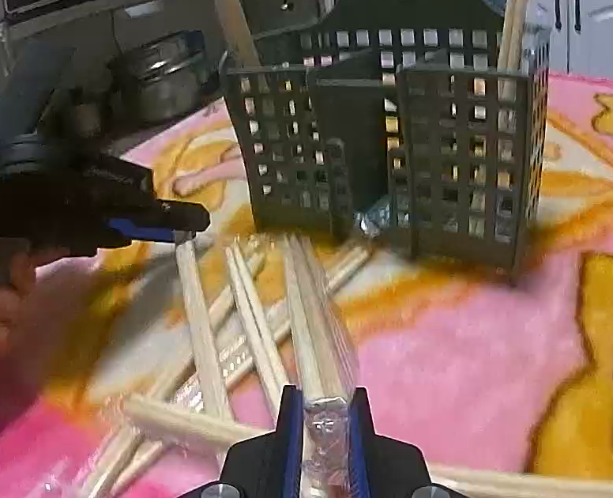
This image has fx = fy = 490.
Is the gap between the camera and the spot at pixel (x=216, y=382) smaller than 40 centimeters? Write 1 for yes and 0 for no.
Answer:
1
Identify the one closer to the camera: the spot at pixel (x=2, y=213) or the spot at pixel (x=68, y=269).
Answer:
the spot at pixel (x=2, y=213)
Under 24 centimeters from the camera, the spot at pixel (x=483, y=377)? Write 1 for yes and 0 for no.
Answer:
1
Depth-wise, which is further back, the spot at pixel (x=114, y=22) or the spot at pixel (x=223, y=407)?
Answer:
the spot at pixel (x=114, y=22)
